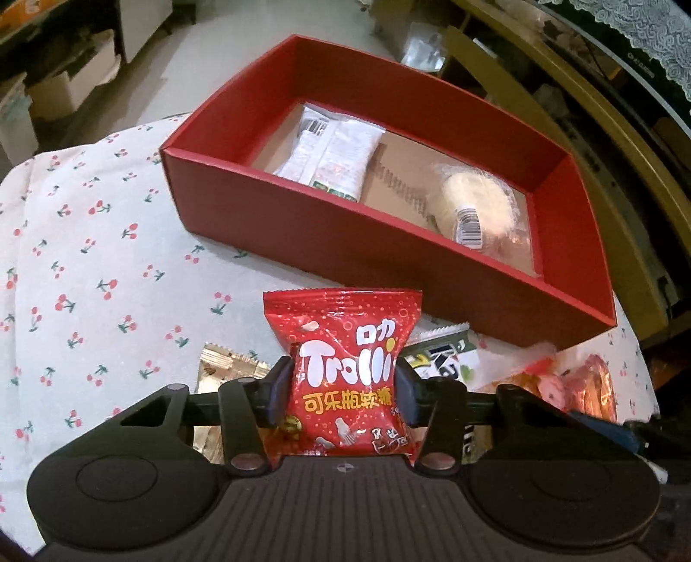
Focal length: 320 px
Prompt: Any idea how far the surface at (261, 238) is from the gold foil sachet near (225, 368)?
Response: 2.9 inches

Prompt: Any idea how far the glossy red Trolli gummy packet near (346, 381) is from the open red cardboard box near (570, 242)?
Response: 8.6 inches

Prompt: Any idea how far the flat white sachet near (333, 154) is from the surface at (461, 398)?
Response: 7.3 inches

Prompt: Any idea how far the surface at (106, 147) is from the surface at (475, 484)?
Response: 12.4 inches

Prompt: Any idea how far the surface at (572, 126) is from the surface at (221, 91)?
Response: 18.7 inches

Prompt: From the camera, how far is the flat white sachet near (333, 154)?
Response: 8.4 inches

Prompt: farther from camera: the gold foil sachet near (225, 368) or the open red cardboard box near (570, 242)?
Response: the open red cardboard box

